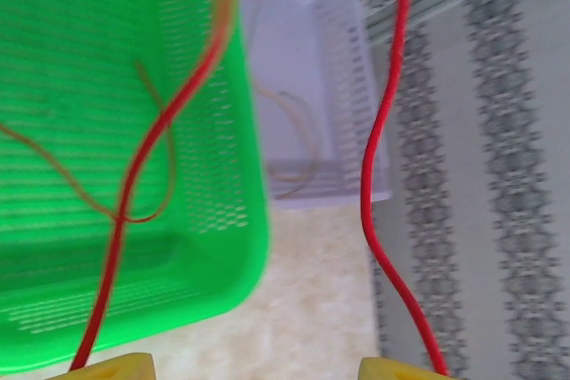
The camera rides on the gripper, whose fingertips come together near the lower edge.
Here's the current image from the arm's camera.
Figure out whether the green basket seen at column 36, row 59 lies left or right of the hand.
left
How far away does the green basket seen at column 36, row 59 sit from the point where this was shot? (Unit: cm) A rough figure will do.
33 centimeters
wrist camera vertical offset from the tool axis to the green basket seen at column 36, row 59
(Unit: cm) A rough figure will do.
up: 6 centimeters
